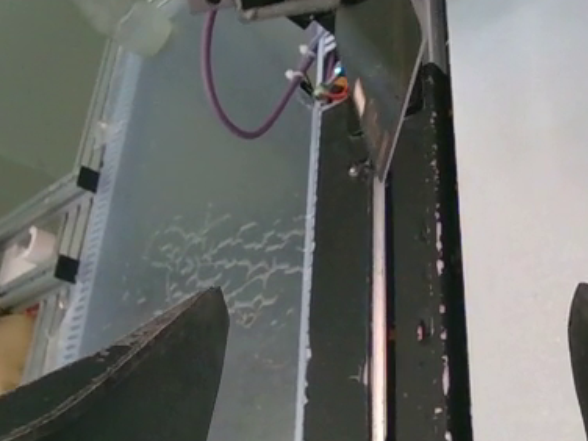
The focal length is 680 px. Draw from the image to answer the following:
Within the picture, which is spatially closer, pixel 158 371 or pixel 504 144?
pixel 158 371

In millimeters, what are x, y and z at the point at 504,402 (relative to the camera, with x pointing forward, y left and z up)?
(369, -120, -104)

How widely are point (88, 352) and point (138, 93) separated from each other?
34.9 cm

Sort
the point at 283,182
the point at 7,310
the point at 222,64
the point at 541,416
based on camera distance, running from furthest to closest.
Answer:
1. the point at 7,310
2. the point at 222,64
3. the point at 283,182
4. the point at 541,416

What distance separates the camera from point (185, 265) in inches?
26.20

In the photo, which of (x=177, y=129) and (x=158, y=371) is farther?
(x=177, y=129)

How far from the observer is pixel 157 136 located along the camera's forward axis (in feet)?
2.695

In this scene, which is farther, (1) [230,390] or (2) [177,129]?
(2) [177,129]

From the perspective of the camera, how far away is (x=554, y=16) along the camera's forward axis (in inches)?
17.74

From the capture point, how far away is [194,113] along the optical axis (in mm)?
777

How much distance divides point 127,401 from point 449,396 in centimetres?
33.1

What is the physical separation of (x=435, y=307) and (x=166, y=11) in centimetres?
67.6

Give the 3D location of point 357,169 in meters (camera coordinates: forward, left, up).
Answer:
(0.528, -0.051, 0.040)

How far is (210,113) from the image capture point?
2.467 ft

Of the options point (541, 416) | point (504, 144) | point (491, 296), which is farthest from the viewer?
point (504, 144)

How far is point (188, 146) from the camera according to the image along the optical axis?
75.7 centimetres

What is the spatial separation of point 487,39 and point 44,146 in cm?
137.3

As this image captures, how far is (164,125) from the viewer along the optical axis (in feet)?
2.679

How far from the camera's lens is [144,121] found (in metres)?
0.864

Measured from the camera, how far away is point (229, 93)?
2.426 feet

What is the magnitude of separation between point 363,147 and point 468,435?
0.799 feet

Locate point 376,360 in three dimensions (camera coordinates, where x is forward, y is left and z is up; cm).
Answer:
(44.7, -5.6, -9.3)

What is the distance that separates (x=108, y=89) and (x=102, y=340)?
409 millimetres
